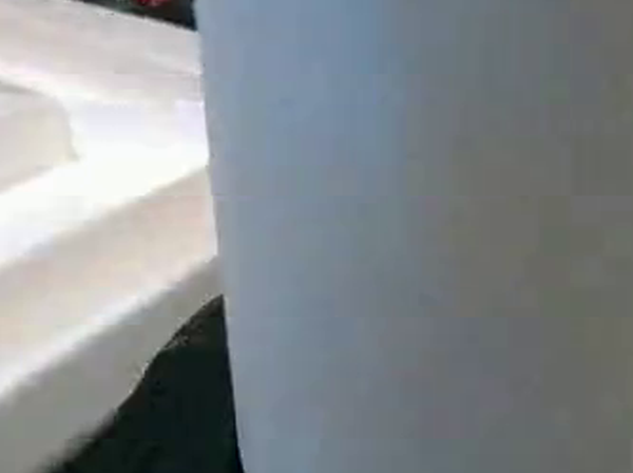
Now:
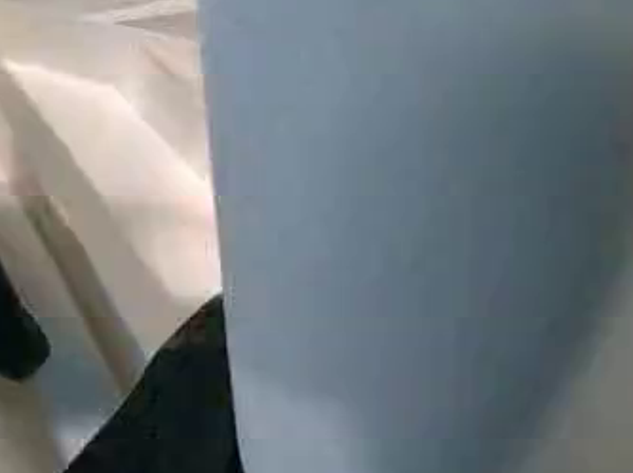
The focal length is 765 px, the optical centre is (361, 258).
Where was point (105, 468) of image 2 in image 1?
on the gripper
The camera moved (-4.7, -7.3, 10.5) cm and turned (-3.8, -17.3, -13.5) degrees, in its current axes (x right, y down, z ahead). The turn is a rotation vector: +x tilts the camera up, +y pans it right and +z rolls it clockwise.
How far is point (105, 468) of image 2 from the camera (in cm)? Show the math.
Same point in image 1: it moves with the camera, so can't triangulate
Depth by eye ≈ 7.0 cm
